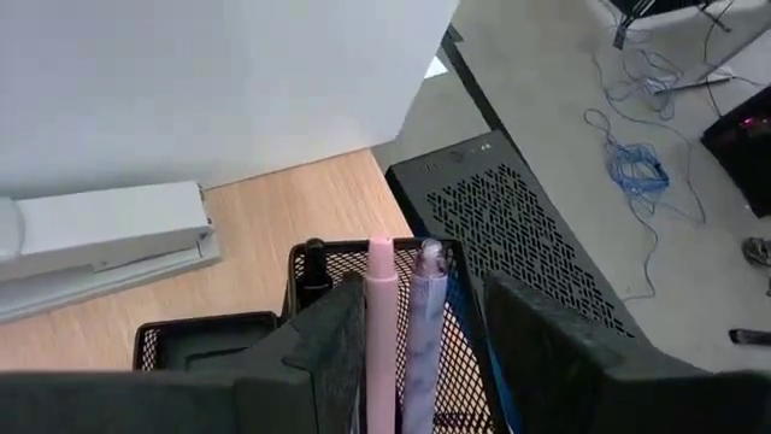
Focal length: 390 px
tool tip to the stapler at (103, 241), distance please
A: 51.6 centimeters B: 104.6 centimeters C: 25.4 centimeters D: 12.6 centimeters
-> D: 12.6 centimeters
